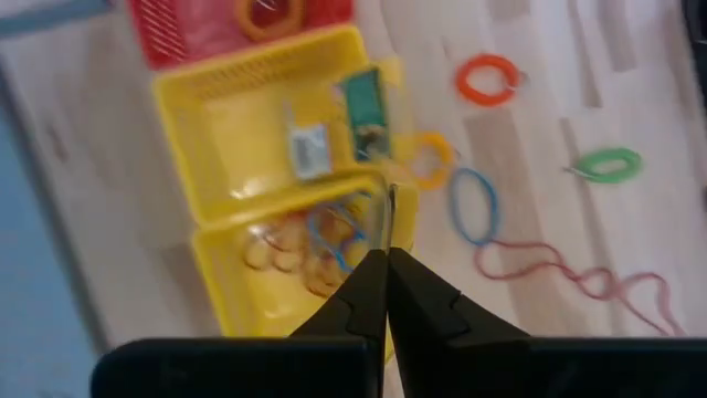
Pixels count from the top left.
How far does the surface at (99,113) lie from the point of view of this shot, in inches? 11.9
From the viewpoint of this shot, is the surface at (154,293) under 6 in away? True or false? false
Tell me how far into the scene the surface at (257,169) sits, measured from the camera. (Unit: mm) 312
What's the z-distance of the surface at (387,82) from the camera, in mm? 240
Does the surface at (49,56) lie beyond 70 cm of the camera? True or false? false
